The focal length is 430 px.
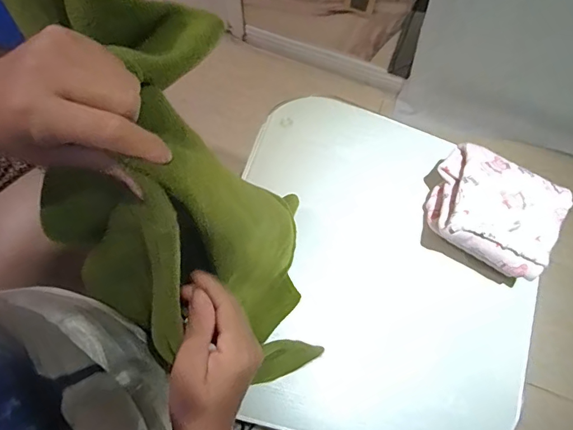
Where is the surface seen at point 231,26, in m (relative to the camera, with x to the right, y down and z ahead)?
(-0.185, -0.639, 1.455)

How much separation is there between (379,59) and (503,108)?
1.352 ft

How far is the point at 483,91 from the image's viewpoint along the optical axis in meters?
1.278

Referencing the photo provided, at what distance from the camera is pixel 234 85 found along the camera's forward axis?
153.8cm

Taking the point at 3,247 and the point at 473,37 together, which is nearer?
the point at 3,247

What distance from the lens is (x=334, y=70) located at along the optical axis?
4.965ft

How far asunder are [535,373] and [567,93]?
823 mm

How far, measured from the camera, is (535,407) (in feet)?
4.274

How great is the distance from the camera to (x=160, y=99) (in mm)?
314

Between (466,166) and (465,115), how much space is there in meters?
0.787

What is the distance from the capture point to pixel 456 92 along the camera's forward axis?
1.332m

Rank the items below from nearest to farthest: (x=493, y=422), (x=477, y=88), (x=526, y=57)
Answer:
1. (x=493, y=422)
2. (x=526, y=57)
3. (x=477, y=88)

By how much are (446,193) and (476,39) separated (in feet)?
2.229

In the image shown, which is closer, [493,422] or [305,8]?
[493,422]

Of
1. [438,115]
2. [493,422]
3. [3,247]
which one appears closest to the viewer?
[493,422]

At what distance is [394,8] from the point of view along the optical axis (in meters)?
1.216

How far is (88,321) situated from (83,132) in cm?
23.8

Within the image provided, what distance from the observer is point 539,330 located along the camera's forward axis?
1.299 m

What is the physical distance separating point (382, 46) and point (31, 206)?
1076 mm

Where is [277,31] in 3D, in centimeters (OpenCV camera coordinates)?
(-3.2, -62.0, 145.1)

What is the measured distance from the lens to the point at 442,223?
2.227 feet

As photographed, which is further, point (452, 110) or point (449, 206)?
point (452, 110)

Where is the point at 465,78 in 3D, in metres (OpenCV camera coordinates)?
(0.529, -0.403, 1.274)
